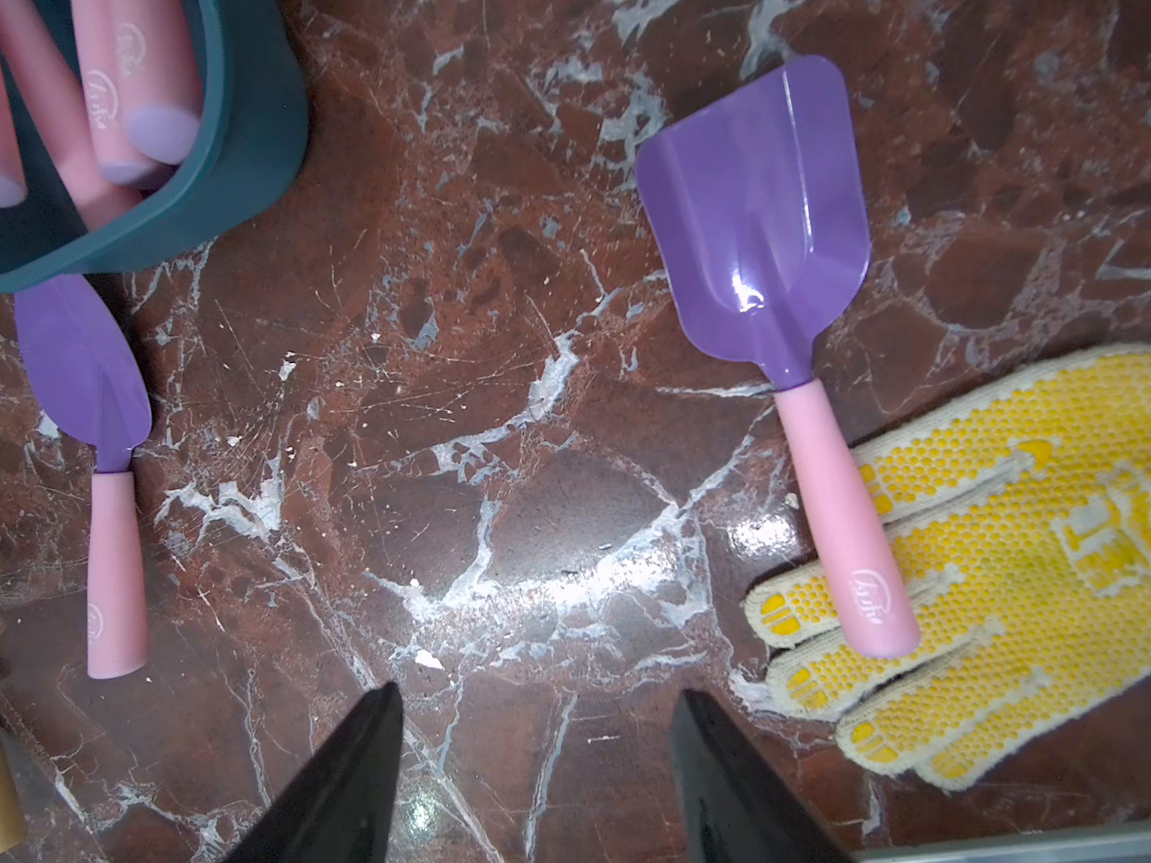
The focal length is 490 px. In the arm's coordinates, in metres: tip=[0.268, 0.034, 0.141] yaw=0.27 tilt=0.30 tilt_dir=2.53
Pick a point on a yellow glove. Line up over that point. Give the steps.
Yellow glove: at (1056, 522)
Going straight down, the gripper lands at: (594, 476)
Gap right in the picture ≈ 0.174 m
Gap up in the picture ≈ -0.001 m
Picture right, in the arm's axes = (cos(yaw), sin(yaw)) = (cos(0.27), sin(0.27)) = (0.964, 0.267)
Picture up, in the arm's axes = (-sin(yaw), cos(yaw)) = (-0.267, 0.964)
Move = gap right × picture right + gap up × picture up = 0.174 × (0.964, 0.267) + (-0.001) × (-0.267, 0.964) = (0.168, 0.045) m
Goal = tip + move = (0.268, 0.034) + (0.168, 0.045) = (0.436, 0.079) m
Length of the move = √(0.168² + 0.045²) = 0.174 m
Lined up already (within 0.02 m)? 0.174 ≥ 0.02, so no
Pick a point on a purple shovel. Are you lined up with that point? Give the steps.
Purple shovel: at (764, 220)
Going straight down, the gripper lands at: (594, 476)
Gap right in the picture ≈ 0.061 m
Gap up in the picture ≈ 0.100 m
Picture right, in the arm's axes = (cos(yaw), sin(yaw)) = (cos(0.27), sin(0.27)) = (0.964, 0.267)
Picture up, in the arm's axes = (-sin(yaw), cos(yaw)) = (-0.267, 0.964)
Move = gap right × picture right + gap up × picture up = 0.061 × (0.964, 0.267) + 0.100 × (-0.267, 0.964) = (0.032, 0.113) m
Goal = tip + move = (0.268, 0.034) + (0.032, 0.113) = (0.300, 0.147) m
Length of the move = √(0.032² + 0.113²) = 0.117 m
Lined up (within 0.02 m)? 0.117 ≥ 0.02, so no
